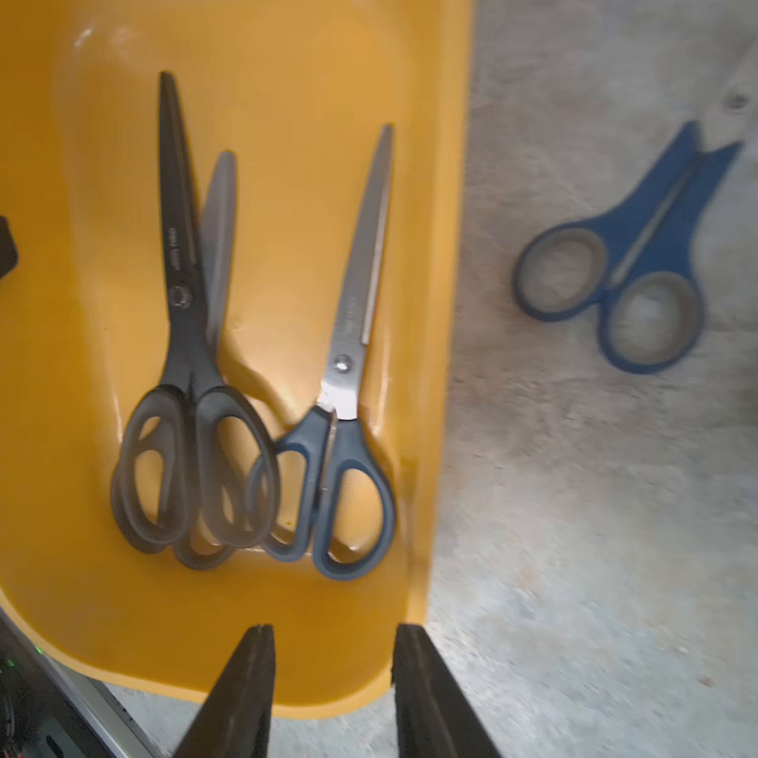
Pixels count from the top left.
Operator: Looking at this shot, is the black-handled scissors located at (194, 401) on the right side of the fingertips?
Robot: Nope.
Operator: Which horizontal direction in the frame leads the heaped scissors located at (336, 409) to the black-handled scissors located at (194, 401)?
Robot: Left.
